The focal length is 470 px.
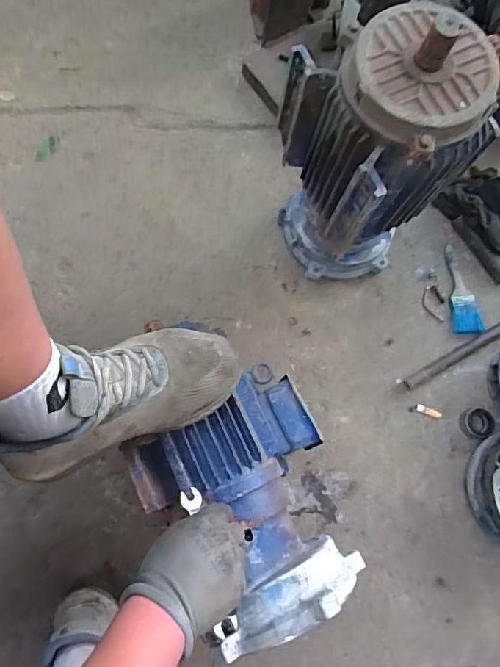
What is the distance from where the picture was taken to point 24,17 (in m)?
0.94

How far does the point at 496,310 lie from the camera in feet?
2.67

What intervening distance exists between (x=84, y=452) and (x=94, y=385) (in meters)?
0.09

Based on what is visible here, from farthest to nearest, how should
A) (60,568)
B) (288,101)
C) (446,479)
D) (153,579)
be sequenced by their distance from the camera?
(446,479) > (60,568) > (288,101) > (153,579)

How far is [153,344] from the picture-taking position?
0.52 m

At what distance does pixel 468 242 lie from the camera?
0.83 meters

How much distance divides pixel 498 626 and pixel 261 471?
46.7 cm

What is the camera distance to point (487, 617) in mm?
718

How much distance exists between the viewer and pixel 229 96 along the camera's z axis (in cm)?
86.9

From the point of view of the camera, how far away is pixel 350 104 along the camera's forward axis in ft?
1.53

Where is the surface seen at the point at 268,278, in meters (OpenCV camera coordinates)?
(0.030, -0.094, 0.798)

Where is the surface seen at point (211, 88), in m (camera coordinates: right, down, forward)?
(-0.073, -0.462, 0.876)

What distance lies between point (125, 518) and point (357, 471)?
1.190 feet

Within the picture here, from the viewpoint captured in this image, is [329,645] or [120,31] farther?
[120,31]

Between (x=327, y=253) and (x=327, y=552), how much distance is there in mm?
437

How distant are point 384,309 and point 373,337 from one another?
0.175ft

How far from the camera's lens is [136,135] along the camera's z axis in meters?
0.84

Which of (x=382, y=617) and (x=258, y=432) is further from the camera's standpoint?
(x=382, y=617)

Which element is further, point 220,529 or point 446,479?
point 446,479

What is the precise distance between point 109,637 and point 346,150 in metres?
0.51

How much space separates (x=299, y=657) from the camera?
68.7cm

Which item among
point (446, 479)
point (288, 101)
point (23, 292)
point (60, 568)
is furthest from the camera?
point (446, 479)

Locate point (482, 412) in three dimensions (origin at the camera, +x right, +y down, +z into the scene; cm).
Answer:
(37.1, 12.6, 76.8)
